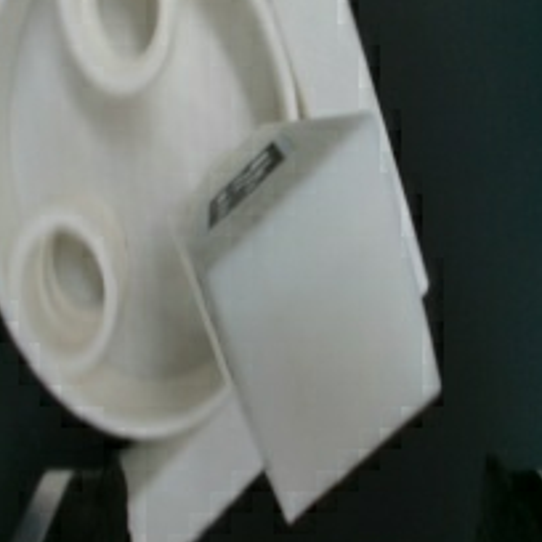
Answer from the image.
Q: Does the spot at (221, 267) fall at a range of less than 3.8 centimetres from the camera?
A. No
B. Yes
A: A
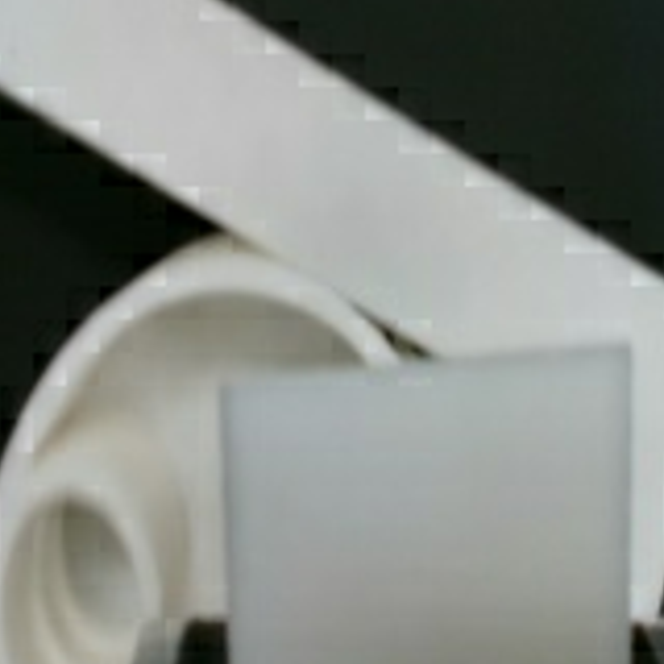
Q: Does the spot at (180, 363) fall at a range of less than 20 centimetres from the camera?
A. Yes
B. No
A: A
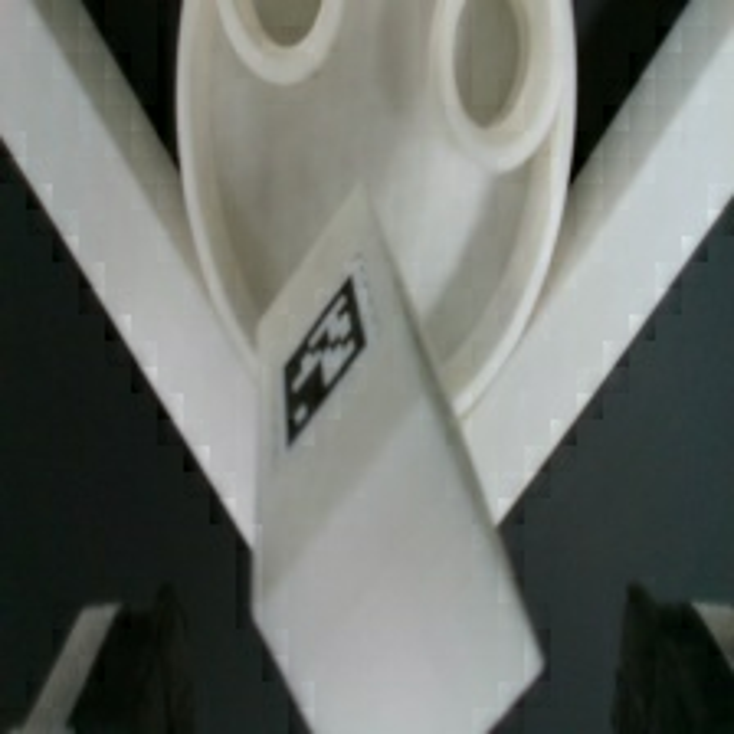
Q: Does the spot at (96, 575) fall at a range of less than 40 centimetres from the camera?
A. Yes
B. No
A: A
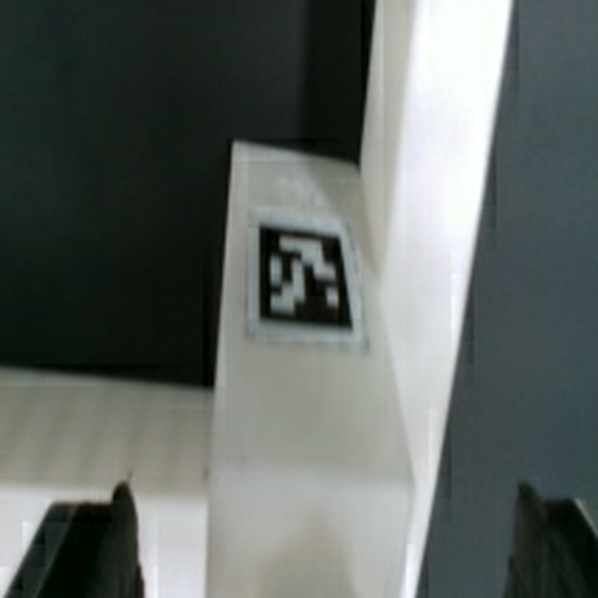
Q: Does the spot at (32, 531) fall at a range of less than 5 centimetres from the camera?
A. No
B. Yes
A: A
